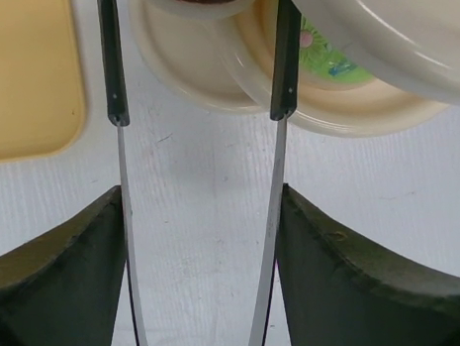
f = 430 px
Query: In the camera image, does the green flower pastry at pixel (324,61) fail to be on the gripper's left?
Result: yes
Query: If the gripper shifted slightly right, as seen from its camera, would its distance to the green flower pastry at pixel (324,61) become smaller or larger?
Result: smaller
